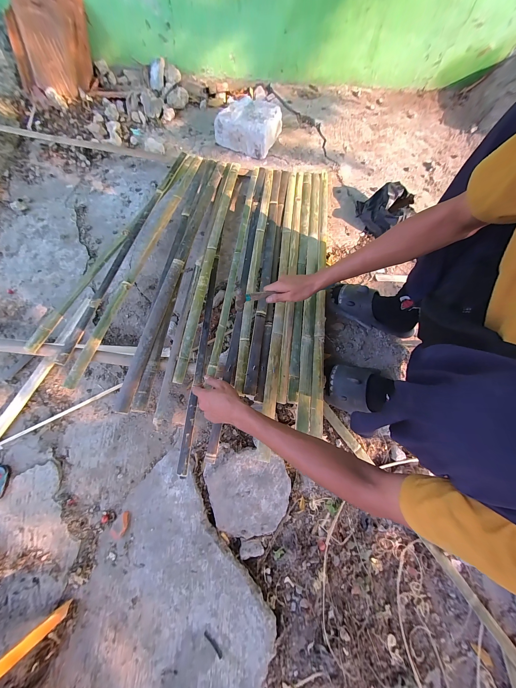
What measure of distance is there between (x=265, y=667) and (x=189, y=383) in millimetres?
600

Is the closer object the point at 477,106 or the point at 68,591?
the point at 68,591

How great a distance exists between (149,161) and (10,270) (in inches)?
26.52

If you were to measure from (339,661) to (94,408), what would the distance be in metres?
0.791

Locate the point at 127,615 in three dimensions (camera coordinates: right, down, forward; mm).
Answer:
(-282, 587, 484)

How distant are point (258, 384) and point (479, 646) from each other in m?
0.804

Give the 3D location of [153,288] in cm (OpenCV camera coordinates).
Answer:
(-35.3, -18.7, 75.8)

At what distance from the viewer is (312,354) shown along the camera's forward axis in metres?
0.631

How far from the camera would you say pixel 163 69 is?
1030mm

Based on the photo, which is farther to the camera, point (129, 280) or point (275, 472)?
point (129, 280)

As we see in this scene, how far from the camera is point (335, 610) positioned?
1.590ft

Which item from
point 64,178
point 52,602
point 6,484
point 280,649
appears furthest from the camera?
point 64,178

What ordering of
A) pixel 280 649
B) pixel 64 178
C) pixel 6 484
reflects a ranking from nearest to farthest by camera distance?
pixel 280 649 → pixel 6 484 → pixel 64 178

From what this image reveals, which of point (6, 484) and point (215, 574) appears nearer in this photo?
point (215, 574)

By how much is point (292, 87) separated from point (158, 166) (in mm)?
780

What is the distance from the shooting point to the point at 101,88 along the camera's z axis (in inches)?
41.77

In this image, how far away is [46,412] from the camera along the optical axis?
64.8 centimetres

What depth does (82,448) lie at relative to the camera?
2.011 feet

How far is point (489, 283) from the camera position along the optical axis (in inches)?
14.23

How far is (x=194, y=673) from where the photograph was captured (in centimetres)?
43.6

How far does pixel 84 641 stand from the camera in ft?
1.583

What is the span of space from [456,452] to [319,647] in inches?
22.26

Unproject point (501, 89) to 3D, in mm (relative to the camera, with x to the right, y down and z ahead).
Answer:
(1049, -1093, 961)
